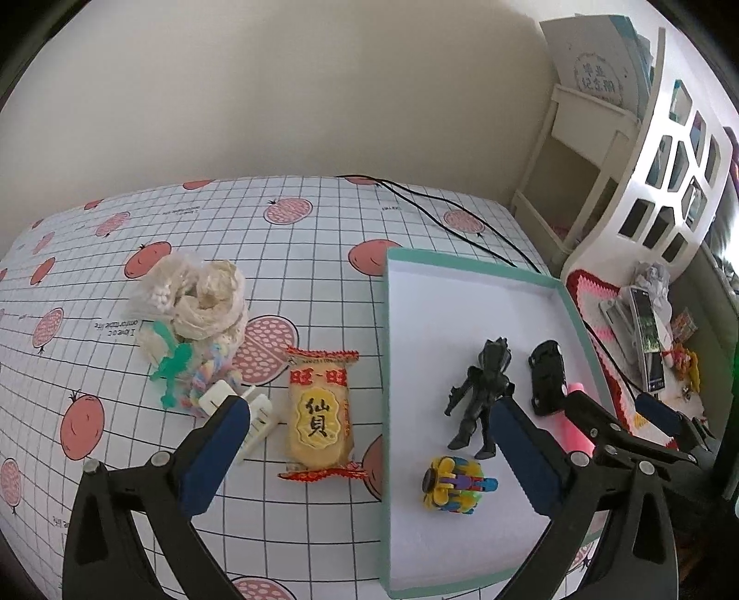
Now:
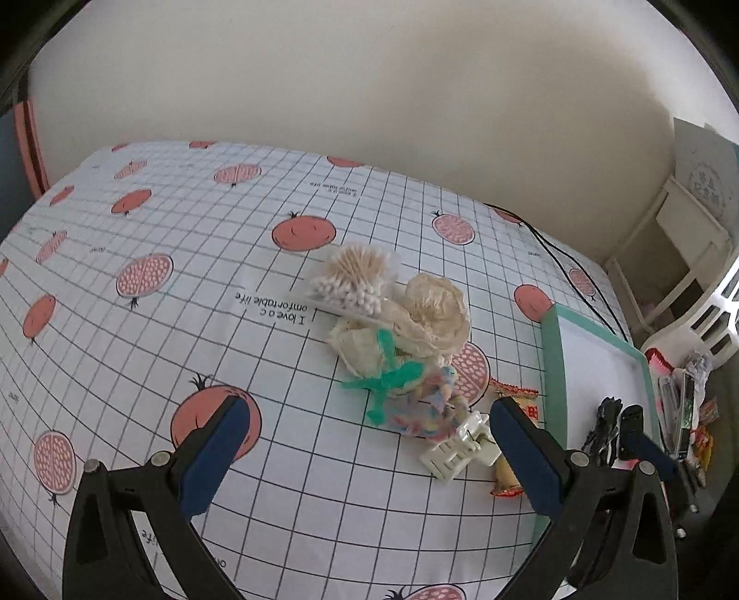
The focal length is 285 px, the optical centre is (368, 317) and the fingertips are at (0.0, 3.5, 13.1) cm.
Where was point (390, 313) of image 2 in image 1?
[179, 306]
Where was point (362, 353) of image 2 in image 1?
[157, 348]
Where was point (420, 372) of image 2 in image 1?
[191, 354]
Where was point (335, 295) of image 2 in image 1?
[142, 303]
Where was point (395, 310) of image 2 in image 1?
[183, 302]
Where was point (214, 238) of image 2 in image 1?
[88, 284]
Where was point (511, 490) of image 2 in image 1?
[311, 473]
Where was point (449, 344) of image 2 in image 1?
[213, 320]
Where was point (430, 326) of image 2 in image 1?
[211, 308]
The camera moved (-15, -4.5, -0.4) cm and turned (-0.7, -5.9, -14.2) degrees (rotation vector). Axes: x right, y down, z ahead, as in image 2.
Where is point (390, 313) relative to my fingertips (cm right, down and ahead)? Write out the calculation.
In image 1: (179, 306)
Lens distortion: too large to triangulate
Estimated depth: about 21.9 cm
Right of the camera = (x - centre x) * depth / focal length = (390 - 368) * 21.9 / 285 = 1.7 cm
Down from the camera = (y - centre y) * depth / focal length = (313 - 317) * 21.9 / 285 = -0.3 cm
From the fingertips = (right, down, depth) - fingertips = (1.7, -0.3, 21.9) - (0.0, 3.5, 13.1) = (1.7, -3.8, 8.8) cm
Between the fingers? no
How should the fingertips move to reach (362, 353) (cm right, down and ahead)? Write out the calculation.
In image 1: (157, 348)
Lens distortion: too large to triangulate
Estimated depth: about 20.7 cm
Right of the camera = (x - centre x) * depth / focal length = (362 - 368) * 20.7 / 285 = -0.4 cm
Down from the camera = (y - centre y) * depth / focal length = (353 - 317) * 20.7 / 285 = 2.6 cm
From the fingertips = (right, down, depth) - fingertips = (-0.4, 2.6, 20.7) - (0.0, 3.5, 13.1) = (-0.4, -0.9, 7.6) cm
Between the fingers? no
